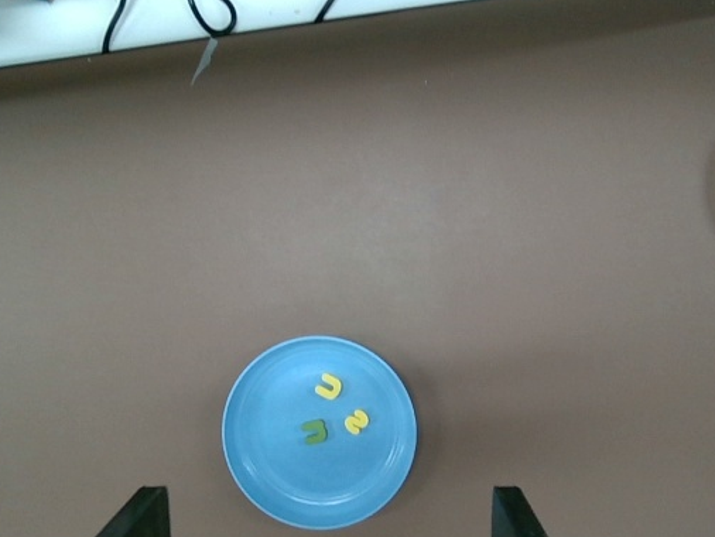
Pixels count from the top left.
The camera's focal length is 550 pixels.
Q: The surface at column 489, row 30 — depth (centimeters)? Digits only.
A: 58.1
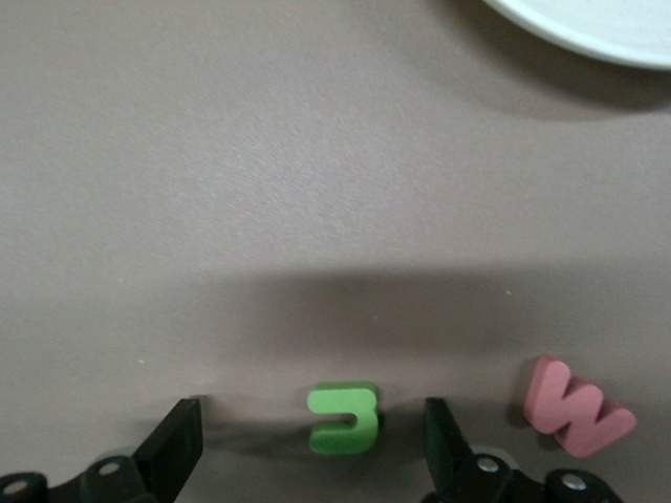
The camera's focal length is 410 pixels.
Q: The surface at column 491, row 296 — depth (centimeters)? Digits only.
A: 14.5
